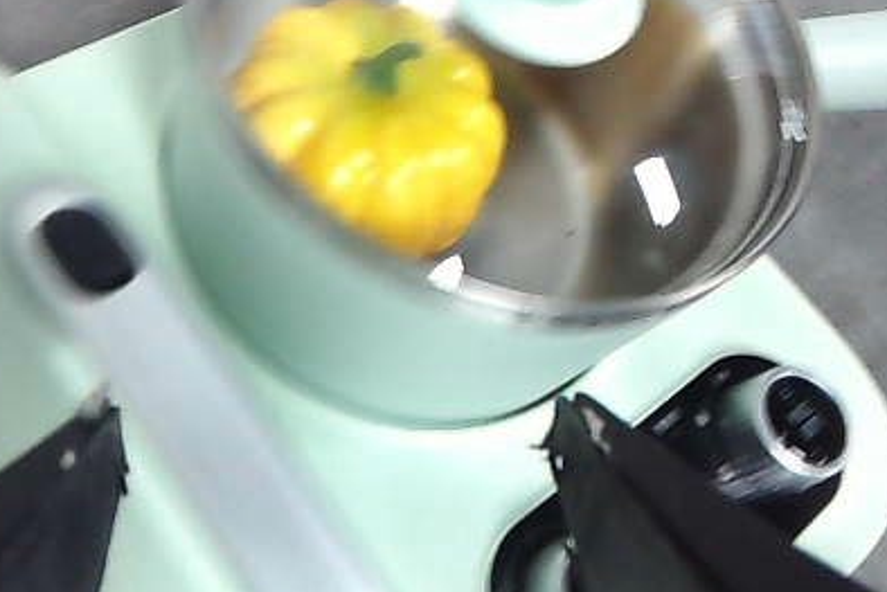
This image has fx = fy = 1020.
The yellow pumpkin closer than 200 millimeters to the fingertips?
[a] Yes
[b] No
a

